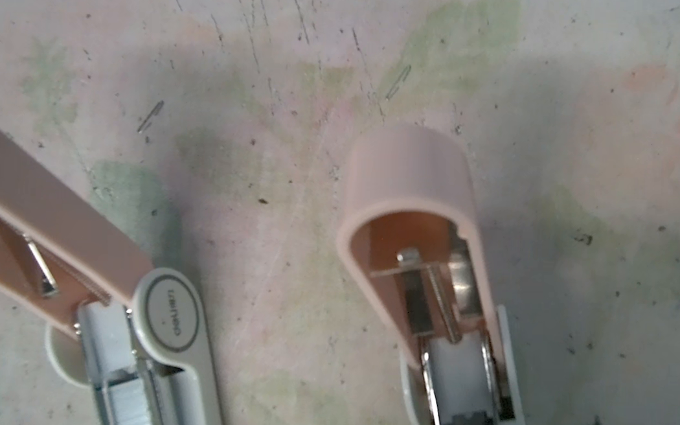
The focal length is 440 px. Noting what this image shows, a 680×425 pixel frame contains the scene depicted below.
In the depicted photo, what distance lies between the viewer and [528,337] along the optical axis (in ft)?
0.378

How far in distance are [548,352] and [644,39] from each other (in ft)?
0.304

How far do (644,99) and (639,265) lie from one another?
47 mm

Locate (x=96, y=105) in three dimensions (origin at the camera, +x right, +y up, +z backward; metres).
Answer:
(-0.080, 0.034, -0.179)

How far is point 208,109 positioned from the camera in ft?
0.538

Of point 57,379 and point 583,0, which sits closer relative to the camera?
point 583,0

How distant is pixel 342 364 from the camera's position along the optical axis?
0.134 m

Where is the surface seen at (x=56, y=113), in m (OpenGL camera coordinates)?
(-0.094, 0.032, -0.185)

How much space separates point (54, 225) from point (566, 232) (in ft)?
0.421

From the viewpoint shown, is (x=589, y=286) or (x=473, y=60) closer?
(x=589, y=286)

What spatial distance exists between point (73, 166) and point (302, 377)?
0.350 feet

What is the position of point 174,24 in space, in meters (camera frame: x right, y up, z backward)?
(-0.054, 0.060, -0.174)

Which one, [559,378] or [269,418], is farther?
[269,418]

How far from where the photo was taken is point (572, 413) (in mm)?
108

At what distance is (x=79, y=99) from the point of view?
182mm

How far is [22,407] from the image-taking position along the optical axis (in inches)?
6.73

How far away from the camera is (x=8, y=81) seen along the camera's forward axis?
19.4 centimetres

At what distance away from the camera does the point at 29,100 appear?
0.622 feet

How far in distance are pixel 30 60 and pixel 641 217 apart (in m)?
0.215

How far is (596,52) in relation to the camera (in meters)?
0.121

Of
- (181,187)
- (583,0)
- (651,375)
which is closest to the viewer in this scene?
(651,375)

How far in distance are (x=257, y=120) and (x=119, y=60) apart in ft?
0.188

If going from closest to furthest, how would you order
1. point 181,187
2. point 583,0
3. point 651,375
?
point 651,375 < point 583,0 < point 181,187
